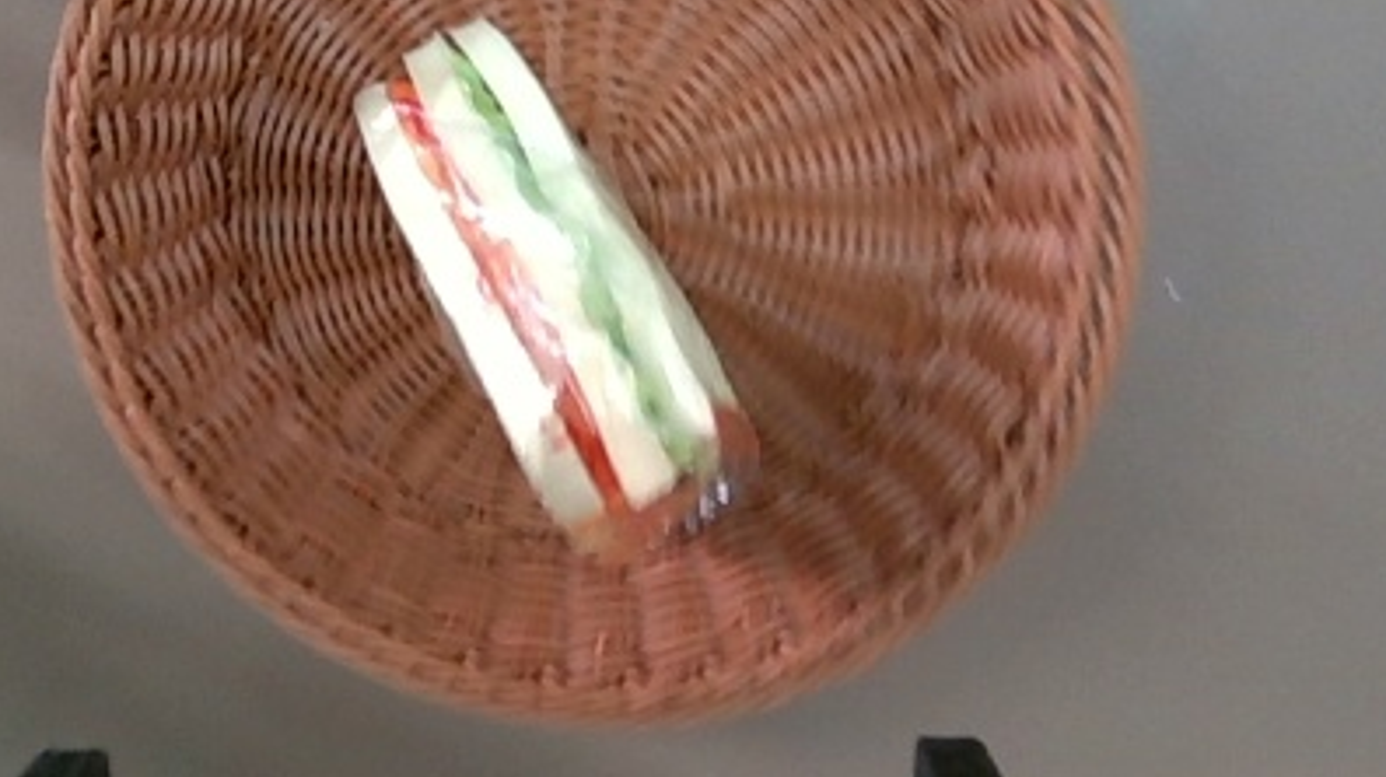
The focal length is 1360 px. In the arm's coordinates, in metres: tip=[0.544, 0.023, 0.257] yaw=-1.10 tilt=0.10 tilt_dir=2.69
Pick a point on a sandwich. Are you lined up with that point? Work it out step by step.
Sandwich: at (544, 281)
Spot straight below the gripper: (603, 335)
Offset right in the image: about -0.016 m
Offset up in the image: about 0.009 m
Image right, in the arm's axes = (cos(yaw), sin(yaw)) = (cos(-1.10), sin(-1.10)) = (0.454, -0.891)
Image up, in the arm's axes = (-sin(yaw), cos(yaw)) = (0.891, 0.454)
Move = offset right * image right + offset up * image up = -0.016 * (0.454, -0.891) + 0.009 * (0.891, 0.454) = (0.001, 0.018) m
New position = tip + move = (0.544, 0.023) + (0.001, 0.018) = (0.545, 0.041) m
Length of the move = sqrt(0.001^2 + 0.018^2) = 0.018 m
Lined up (within 0.02 m)? 0.018 < 0.02, so yes
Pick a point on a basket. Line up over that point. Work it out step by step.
Basket: at (946, 36)
Spot straight below the gripper: (603, 335)
Offset right in the image: about 0.092 m
Offset up in the image: about 0.063 m
Image right, in the arm's axes = (cos(yaw), sin(yaw)) = (cos(-1.10), sin(-1.10)) = (0.454, -0.891)
Image up, in the arm's axes = (-sin(yaw), cos(yaw)) = (0.891, 0.454)
Move = offset right * image right + offset up * image up = 0.092 * (0.454, -0.891) + 0.063 * (0.891, 0.454) = (0.098, -0.053) m
New position = tip + move = (0.544, 0.023) + (0.098, -0.053) = (0.642, -0.030) m
Length of the move = sqrt(0.098^2 + (-0.053)^2) = 0.111 m
Already lined up (within 0.02 m)? 0.111 >= 0.02, so no
